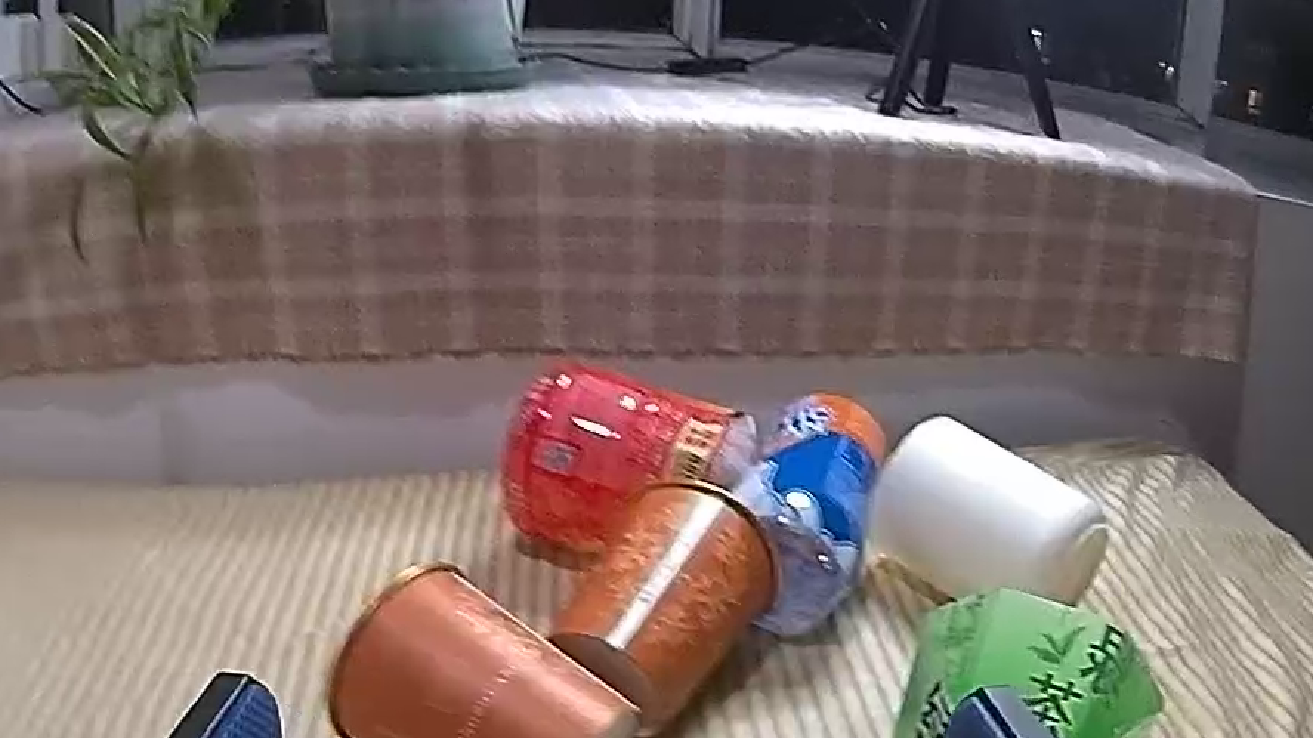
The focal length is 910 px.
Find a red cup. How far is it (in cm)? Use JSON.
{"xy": [587, 453], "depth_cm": 38.5}
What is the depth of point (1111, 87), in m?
1.24
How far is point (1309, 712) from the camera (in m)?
0.31
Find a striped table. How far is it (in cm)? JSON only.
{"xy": [6, 635], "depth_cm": 34.5}
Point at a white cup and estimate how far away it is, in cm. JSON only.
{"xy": [986, 509], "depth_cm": 36.5}
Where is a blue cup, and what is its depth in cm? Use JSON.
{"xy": [812, 515], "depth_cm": 35.3}
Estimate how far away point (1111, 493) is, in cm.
47.6
